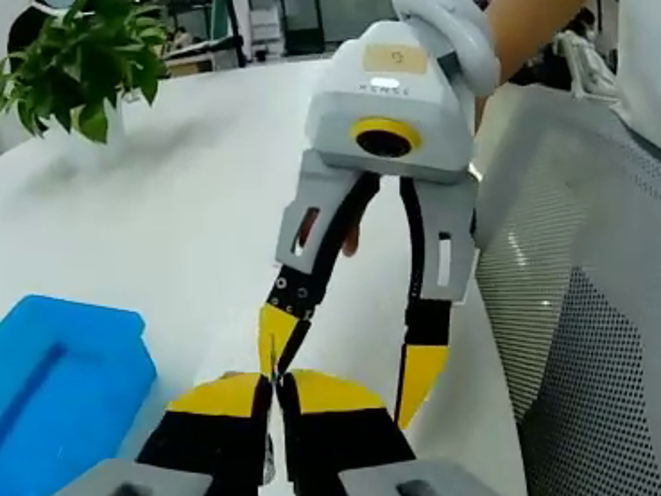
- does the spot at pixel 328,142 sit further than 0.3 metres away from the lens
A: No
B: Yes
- A
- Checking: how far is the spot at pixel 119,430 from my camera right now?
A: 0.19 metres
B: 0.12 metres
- A
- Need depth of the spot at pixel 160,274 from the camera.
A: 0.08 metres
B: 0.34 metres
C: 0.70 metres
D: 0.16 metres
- B
